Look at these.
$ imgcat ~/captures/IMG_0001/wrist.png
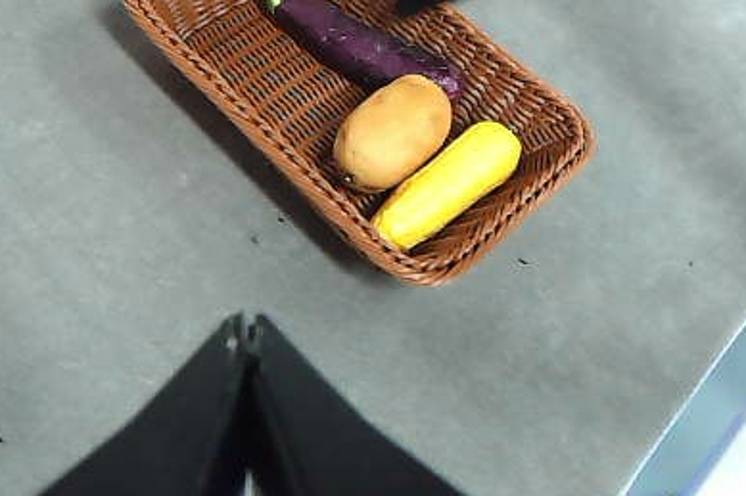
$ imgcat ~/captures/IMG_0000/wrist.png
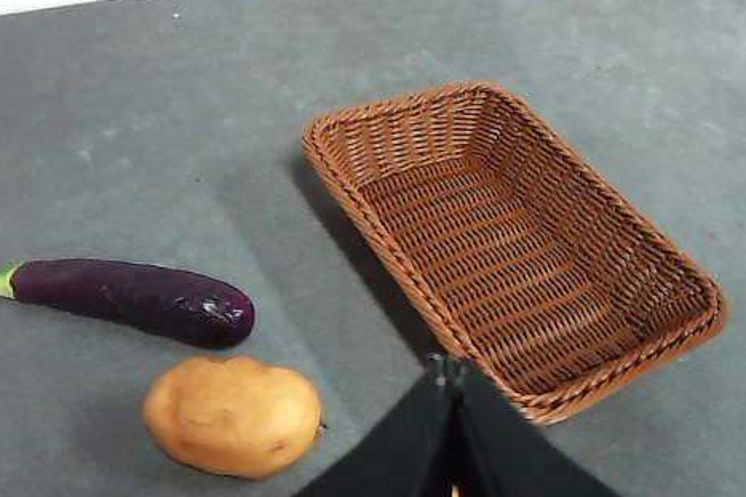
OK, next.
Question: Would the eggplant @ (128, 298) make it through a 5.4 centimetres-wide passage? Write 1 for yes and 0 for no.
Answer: 1

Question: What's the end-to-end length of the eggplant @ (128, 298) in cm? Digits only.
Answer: 15.2

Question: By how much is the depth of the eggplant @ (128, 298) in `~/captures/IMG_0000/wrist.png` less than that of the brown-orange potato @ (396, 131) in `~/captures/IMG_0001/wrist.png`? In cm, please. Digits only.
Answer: 10.3

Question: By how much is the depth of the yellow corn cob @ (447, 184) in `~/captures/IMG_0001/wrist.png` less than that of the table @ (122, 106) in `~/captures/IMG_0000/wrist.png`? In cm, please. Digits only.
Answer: 8.7

